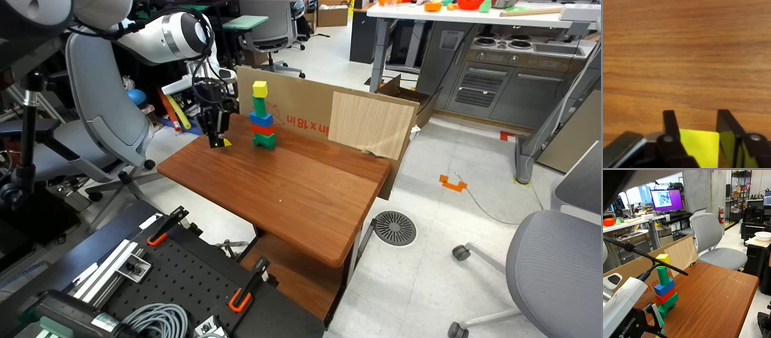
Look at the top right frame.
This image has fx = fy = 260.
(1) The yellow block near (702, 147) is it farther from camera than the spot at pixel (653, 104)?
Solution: no
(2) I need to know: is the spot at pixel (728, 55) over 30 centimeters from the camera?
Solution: no
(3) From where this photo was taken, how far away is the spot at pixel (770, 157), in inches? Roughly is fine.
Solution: ~4 inches
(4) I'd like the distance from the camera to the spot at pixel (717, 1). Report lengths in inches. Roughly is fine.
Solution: ~9 inches
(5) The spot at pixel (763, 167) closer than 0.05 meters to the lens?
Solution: no
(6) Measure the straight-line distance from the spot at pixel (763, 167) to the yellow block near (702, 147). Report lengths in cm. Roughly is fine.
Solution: ~7 centimeters
